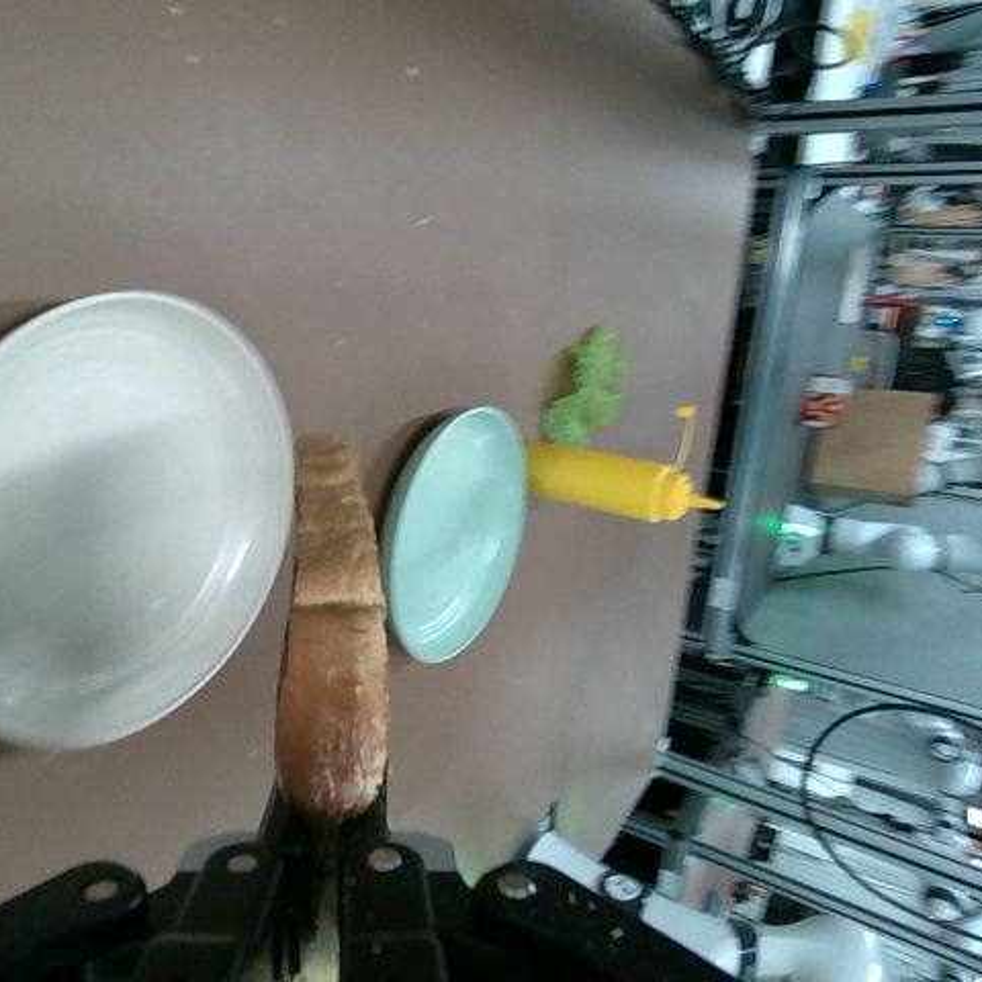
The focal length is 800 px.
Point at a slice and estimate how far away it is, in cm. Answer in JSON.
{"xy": [332, 633], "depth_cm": 14.4}
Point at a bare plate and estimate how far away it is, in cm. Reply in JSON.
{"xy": [88, 514], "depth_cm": 35.6}
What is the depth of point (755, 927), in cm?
92.9
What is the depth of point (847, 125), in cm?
127.4
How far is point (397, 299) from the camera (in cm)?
54.0
